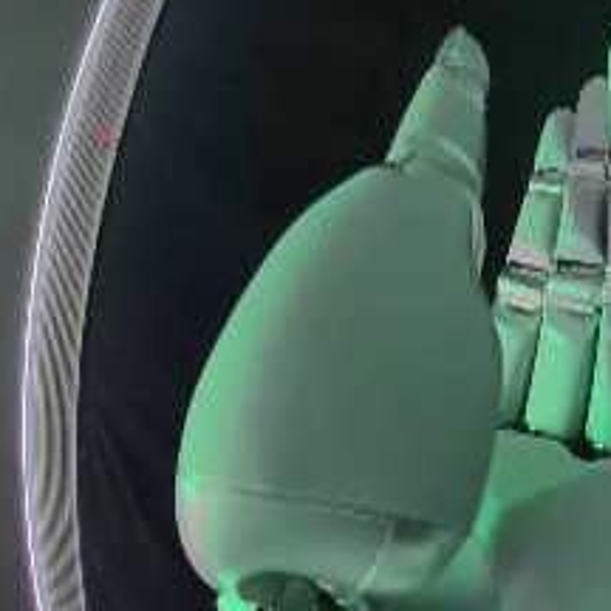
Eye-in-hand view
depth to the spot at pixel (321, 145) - 80.1cm
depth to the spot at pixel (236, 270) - 94.9cm
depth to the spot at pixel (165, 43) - 127.1cm
